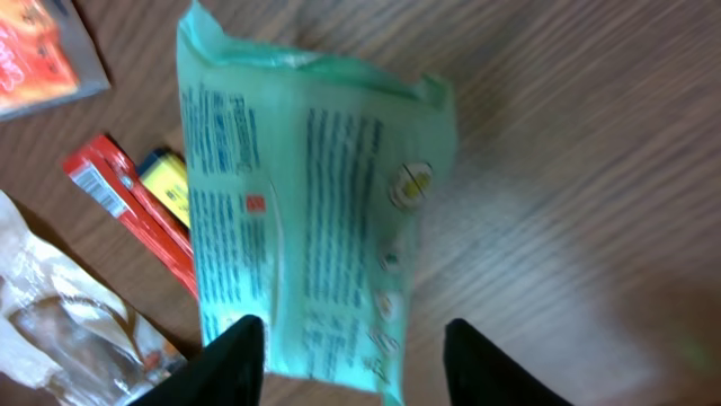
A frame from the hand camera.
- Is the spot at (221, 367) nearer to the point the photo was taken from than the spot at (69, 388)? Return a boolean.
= true
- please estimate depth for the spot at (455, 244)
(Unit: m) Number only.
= 0.217
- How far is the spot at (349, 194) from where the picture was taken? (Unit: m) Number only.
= 0.092
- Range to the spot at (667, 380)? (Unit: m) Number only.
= 0.239
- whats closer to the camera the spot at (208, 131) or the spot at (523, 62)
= spot at (208, 131)
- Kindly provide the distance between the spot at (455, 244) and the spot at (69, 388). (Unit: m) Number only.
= 0.311
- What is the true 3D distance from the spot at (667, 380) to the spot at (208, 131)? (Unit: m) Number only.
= 0.314
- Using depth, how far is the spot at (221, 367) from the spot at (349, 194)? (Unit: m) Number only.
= 0.047
